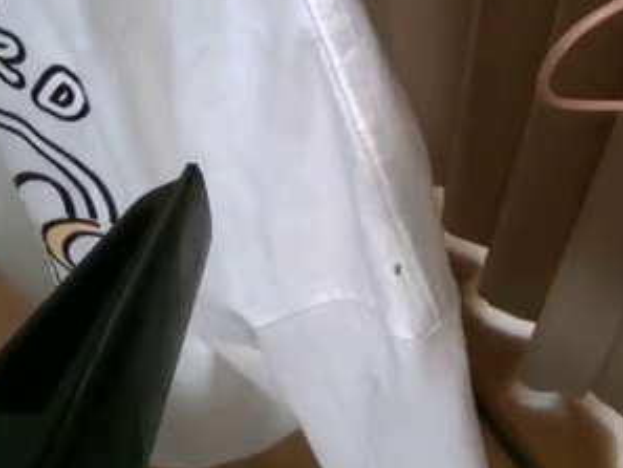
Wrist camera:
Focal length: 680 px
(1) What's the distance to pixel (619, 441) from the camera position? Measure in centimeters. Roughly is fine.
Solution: approximately 109cm
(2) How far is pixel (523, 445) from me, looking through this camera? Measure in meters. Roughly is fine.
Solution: approximately 1.10m
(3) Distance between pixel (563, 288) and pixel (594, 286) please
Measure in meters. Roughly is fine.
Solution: approximately 0.06m
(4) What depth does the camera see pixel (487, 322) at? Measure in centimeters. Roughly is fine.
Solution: approximately 125cm
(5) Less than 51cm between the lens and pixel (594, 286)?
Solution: nope
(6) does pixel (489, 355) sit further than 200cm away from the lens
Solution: nope
